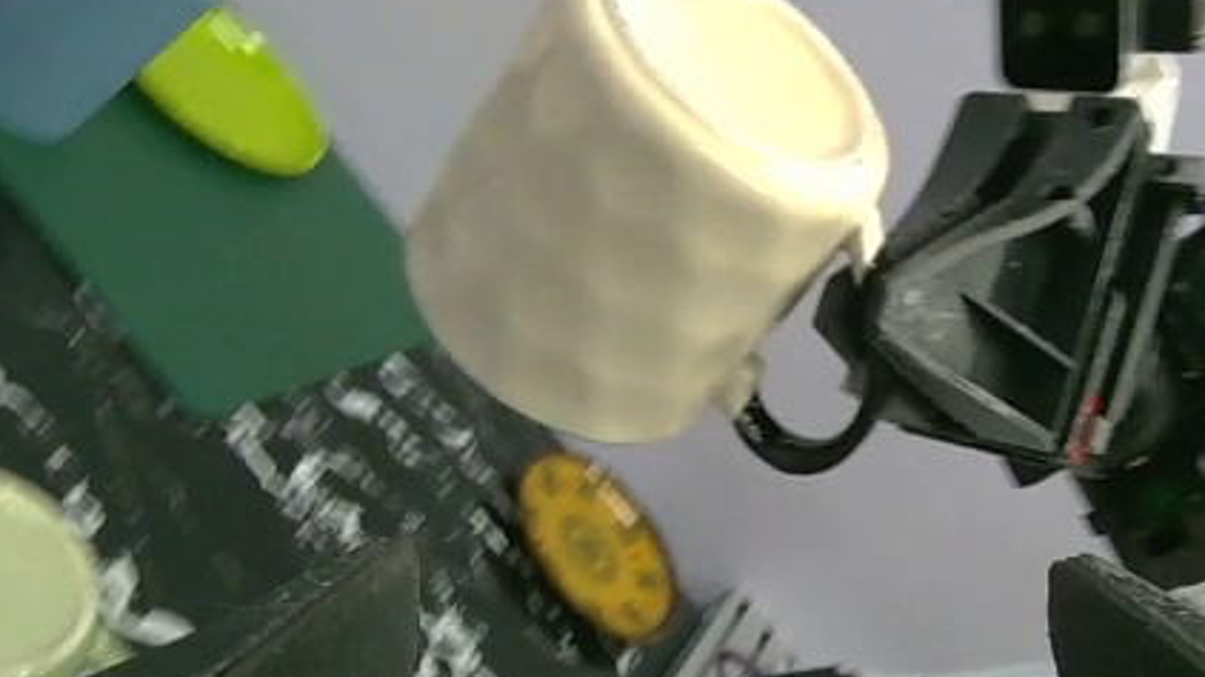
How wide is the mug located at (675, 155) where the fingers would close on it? about 7.9 cm
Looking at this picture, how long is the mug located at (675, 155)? about 11.4 cm
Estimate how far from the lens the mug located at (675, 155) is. about 21.3 cm
